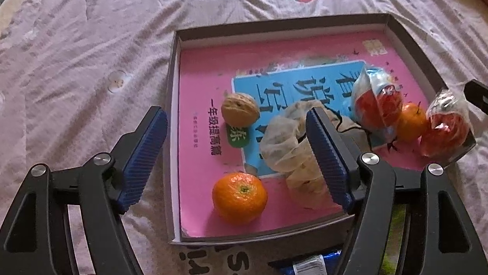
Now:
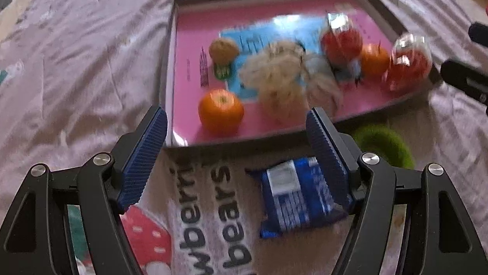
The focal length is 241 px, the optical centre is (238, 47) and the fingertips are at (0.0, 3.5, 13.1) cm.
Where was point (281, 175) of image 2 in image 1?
[309, 270]
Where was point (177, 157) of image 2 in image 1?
[187, 244]
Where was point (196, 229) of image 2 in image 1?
out of view
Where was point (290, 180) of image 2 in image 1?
out of view
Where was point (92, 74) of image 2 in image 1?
[80, 124]
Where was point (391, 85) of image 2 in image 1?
[423, 148]
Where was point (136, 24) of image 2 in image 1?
[130, 59]
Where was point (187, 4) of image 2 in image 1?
[191, 39]
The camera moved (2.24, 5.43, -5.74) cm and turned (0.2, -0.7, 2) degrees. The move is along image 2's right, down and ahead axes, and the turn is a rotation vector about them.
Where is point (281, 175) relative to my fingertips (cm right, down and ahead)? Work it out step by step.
In image 1: (309, 270)
Lens distortion: too large to triangulate
Depth ≈ 16.0 cm
Right of the camera ≈ 3.2 cm
Down from the camera ≈ 9.6 cm
From the fingertips = (right, down, depth) - fingertips = (3.2, 9.6, 16.0) - (0.0, 3.5, 13.1) = (3.2, 6.1, 2.9) cm
Between the fingers? no
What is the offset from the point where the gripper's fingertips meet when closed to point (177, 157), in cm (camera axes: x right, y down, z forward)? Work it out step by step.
In image 1: (187, 244)
Lens distortion: too large to triangulate
Depth ≈ 18.8 cm
Right of the camera ≈ -5.3 cm
Down from the camera ≈ 9.5 cm
From the fingertips = (right, down, depth) - fingertips = (-5.3, 9.5, 18.8) - (0.0, 3.5, 13.1) = (-5.3, 6.0, 5.7) cm
Between the fingers? no
